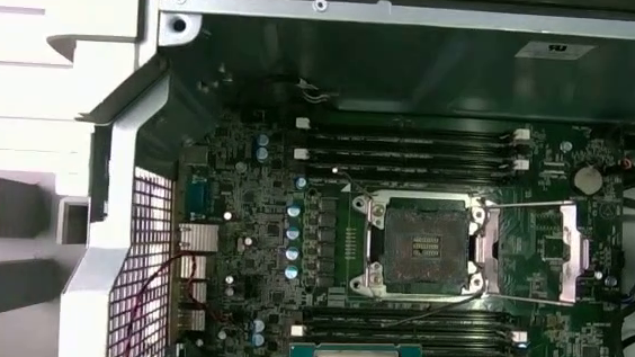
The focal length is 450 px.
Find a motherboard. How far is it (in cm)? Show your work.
Location: (461, 238)
Edge pixels: (181, 269), (619, 291)
Size in pixels = sqrt((619 - 181)^2 + (291 - 269)^2) = 439 px
Real size ≈ 30.1 cm
Distance from the camera = focal length * real size / size in pixels = 450 * 30.1 / 439 = 30.9 cm
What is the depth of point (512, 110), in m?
0.30
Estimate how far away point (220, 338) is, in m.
0.29
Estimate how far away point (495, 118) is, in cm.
31.1
